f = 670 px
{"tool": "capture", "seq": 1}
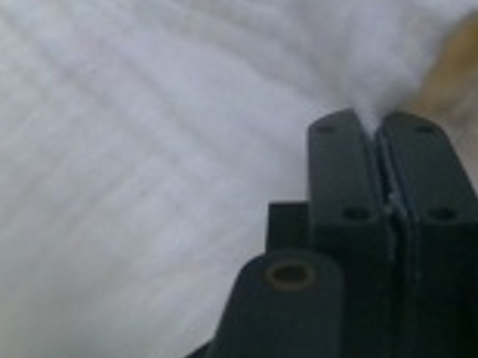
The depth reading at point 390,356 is 8 centimetres.
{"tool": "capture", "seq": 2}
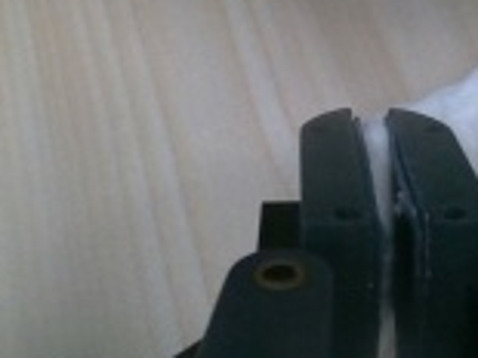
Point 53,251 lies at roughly 13 centimetres from the camera.
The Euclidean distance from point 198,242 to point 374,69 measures 5 centimetres.
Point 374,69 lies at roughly 12 centimetres from the camera.
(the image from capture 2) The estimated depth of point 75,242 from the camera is 13 centimetres.
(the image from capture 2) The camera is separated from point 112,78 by 14 centimetres.
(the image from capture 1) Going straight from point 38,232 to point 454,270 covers 8 centimetres.
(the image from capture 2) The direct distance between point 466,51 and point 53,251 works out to 9 centimetres.
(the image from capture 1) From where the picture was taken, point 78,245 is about 11 centimetres away.
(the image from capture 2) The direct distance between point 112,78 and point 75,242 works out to 3 centimetres.
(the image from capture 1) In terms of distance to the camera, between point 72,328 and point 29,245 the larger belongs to point 29,245.
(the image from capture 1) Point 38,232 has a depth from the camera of 12 centimetres.
